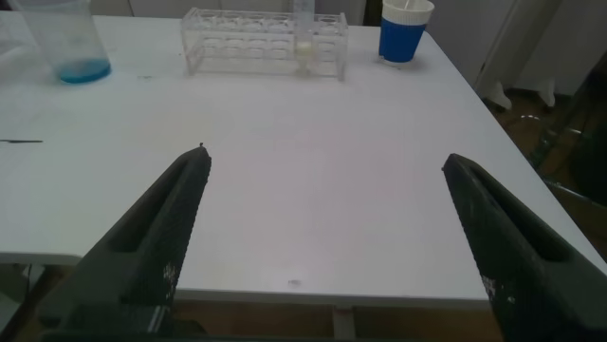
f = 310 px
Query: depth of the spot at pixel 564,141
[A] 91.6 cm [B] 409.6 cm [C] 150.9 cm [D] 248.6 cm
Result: C
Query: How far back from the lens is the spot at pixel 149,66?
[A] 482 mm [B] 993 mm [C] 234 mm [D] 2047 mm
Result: A
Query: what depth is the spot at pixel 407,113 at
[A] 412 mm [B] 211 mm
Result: A
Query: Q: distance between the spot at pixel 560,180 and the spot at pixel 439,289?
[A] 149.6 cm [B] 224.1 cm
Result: A
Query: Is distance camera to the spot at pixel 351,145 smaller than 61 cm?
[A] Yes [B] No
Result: A
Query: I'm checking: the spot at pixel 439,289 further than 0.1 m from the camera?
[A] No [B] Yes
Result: B
